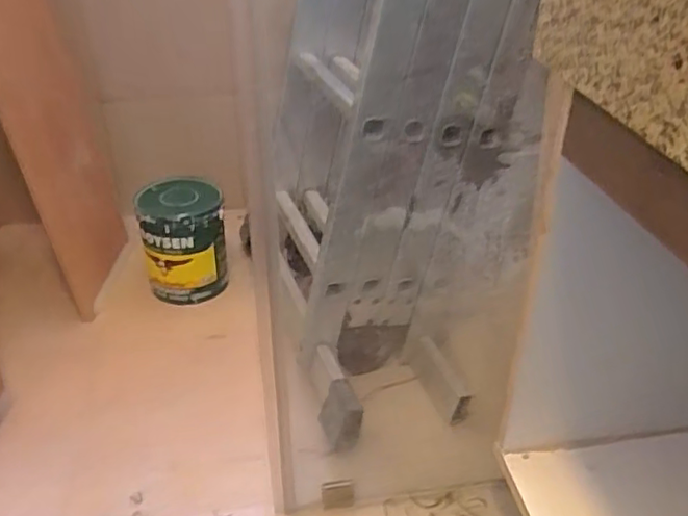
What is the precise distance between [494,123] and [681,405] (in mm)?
459

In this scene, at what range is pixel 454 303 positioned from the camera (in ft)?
3.678

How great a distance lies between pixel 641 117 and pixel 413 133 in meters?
0.535

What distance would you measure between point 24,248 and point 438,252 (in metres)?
0.970

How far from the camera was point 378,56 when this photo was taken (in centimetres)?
91.7

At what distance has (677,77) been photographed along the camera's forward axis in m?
0.400

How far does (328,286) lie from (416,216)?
179mm

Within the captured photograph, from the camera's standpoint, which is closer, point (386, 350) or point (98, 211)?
point (386, 350)

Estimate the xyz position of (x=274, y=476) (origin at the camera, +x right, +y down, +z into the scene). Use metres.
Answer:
(-0.101, 0.319, 0.961)

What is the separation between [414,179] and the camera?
98.4 cm

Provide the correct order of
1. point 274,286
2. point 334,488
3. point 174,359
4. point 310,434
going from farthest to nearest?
point 174,359
point 274,286
point 310,434
point 334,488

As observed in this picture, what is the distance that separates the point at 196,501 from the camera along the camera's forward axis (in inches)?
36.86

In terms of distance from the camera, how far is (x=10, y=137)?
3.649 ft

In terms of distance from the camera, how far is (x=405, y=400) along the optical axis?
3.752 feet

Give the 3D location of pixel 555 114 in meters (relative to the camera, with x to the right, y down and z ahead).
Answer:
(0.192, -0.130, 0.604)

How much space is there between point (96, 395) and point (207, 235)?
373 millimetres

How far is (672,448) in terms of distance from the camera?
83.9cm

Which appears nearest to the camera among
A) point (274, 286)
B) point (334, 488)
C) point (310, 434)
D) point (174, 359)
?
point (334, 488)

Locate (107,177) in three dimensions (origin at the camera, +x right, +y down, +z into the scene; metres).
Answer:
(-0.504, -0.172, 1.404)

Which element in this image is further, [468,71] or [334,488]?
[468,71]

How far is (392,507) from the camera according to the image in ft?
3.032

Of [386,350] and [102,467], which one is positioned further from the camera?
[386,350]

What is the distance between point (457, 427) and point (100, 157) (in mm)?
901
